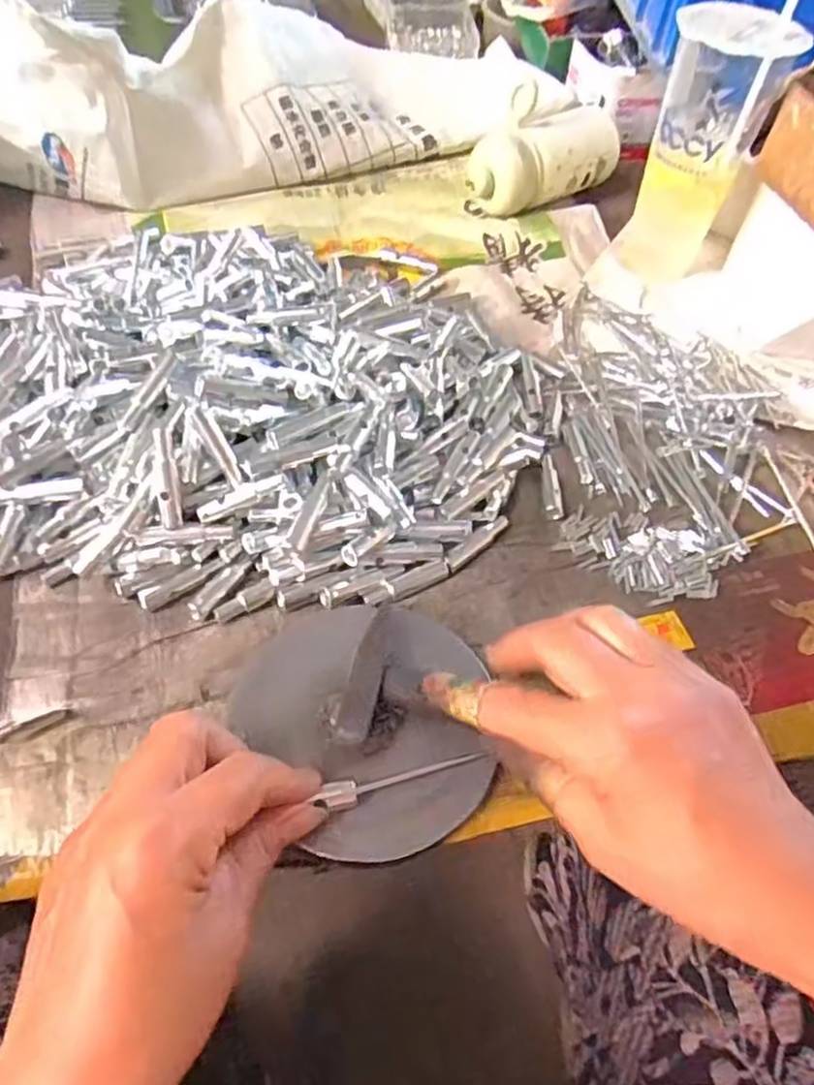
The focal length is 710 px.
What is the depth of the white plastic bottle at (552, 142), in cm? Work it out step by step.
Edge pixels: (469, 154), (620, 154)
Physical size ≈ 13.7 cm
Size in the image = 620 - 469 = 151 px
Depth = focal length * physical size / size in the image = 710 * 13.7 / 151 = 64.4 cm
